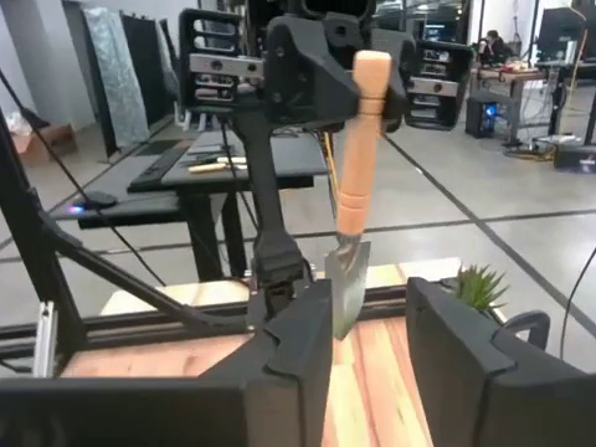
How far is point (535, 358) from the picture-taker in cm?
6.1

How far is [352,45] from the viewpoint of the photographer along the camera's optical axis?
250mm

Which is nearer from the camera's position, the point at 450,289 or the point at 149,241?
the point at 450,289

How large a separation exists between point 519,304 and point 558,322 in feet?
0.677

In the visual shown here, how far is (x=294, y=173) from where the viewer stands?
3.722 ft

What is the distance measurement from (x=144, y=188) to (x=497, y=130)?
16.805 ft

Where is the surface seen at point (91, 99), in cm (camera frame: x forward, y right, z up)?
(572.8, -280.6, 169.0)

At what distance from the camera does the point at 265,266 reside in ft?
2.210

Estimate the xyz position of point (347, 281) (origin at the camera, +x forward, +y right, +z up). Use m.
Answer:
(0.245, 0.031, -0.035)

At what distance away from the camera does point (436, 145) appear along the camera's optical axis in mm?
5043

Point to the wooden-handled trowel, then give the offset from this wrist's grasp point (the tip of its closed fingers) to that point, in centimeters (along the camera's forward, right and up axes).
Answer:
[355, 174], offset (9.6, 1.0, 4.4)

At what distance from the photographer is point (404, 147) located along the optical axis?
5087 millimetres

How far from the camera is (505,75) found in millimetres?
4666

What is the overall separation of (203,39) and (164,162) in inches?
51.02

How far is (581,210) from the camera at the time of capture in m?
3.023

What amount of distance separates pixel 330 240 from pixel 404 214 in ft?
2.503

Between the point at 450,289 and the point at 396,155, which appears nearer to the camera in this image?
the point at 450,289

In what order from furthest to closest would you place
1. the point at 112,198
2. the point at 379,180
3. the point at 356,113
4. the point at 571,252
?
1. the point at 379,180
2. the point at 571,252
3. the point at 112,198
4. the point at 356,113
